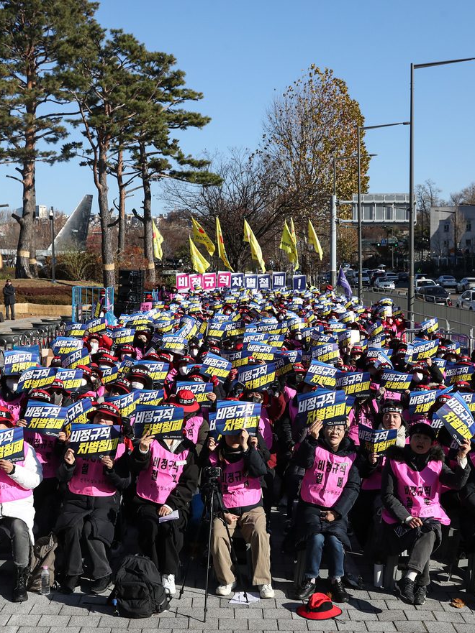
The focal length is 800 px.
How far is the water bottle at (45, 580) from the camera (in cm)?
636.7
